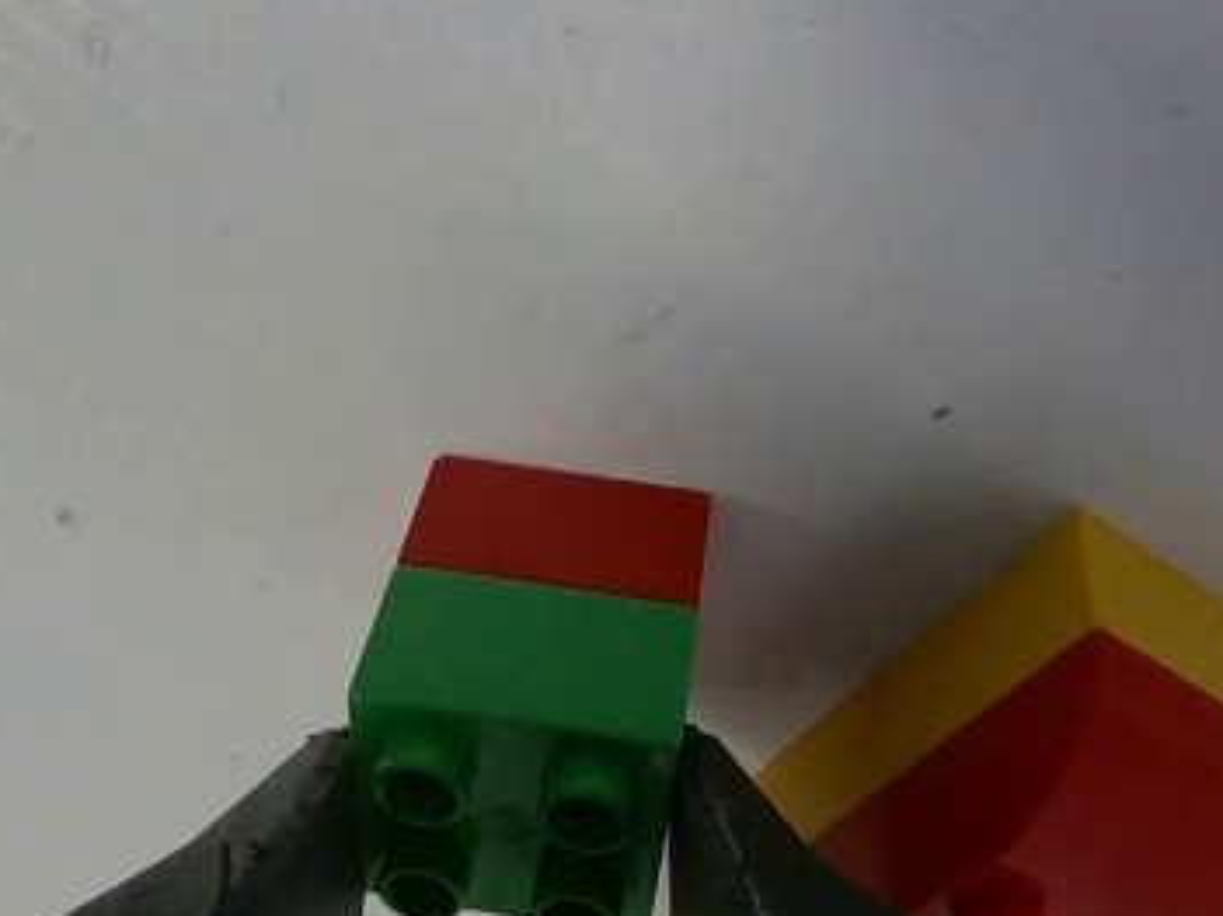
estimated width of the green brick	30 millimetres
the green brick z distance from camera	127 millimetres
